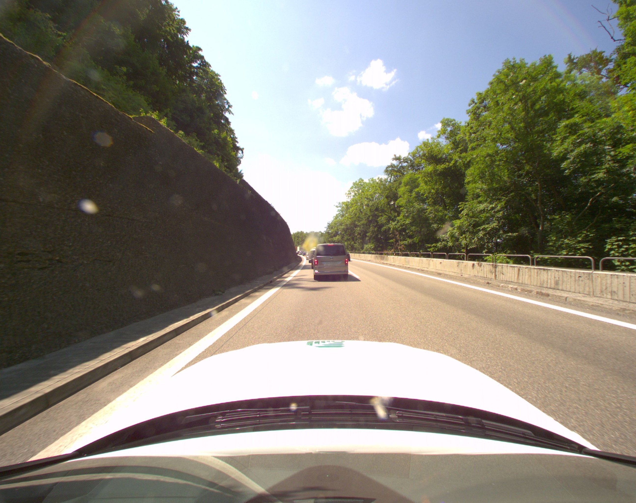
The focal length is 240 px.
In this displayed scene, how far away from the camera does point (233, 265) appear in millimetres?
10128

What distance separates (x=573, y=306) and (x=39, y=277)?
10.7 meters

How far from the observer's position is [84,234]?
4.19 meters

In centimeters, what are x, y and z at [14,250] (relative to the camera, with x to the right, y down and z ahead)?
(-420, 0, 324)

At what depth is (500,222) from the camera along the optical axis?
17.4 m

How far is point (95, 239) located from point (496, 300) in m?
9.85

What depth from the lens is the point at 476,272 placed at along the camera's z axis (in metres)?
11.9

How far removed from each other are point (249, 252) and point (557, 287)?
501 inches

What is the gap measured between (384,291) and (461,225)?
621 inches

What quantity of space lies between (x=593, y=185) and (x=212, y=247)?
19.3 m

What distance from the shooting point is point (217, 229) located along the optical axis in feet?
31.6

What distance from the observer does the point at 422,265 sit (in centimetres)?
1803

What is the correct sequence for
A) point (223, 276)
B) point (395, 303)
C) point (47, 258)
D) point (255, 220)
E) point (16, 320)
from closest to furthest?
point (16, 320)
point (47, 258)
point (395, 303)
point (223, 276)
point (255, 220)

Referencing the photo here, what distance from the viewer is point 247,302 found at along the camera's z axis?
23.4 ft

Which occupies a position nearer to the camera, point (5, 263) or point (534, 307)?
point (5, 263)

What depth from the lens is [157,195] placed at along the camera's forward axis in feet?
21.2

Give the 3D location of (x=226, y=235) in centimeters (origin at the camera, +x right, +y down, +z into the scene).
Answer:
(-420, -64, 1043)

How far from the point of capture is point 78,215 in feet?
13.8

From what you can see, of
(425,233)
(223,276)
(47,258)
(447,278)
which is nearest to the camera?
(47,258)

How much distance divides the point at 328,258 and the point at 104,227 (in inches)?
345

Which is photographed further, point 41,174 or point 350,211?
point 350,211

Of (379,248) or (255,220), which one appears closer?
(255,220)

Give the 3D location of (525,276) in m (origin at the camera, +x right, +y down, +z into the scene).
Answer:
(7.63, 0.99, 8.96)
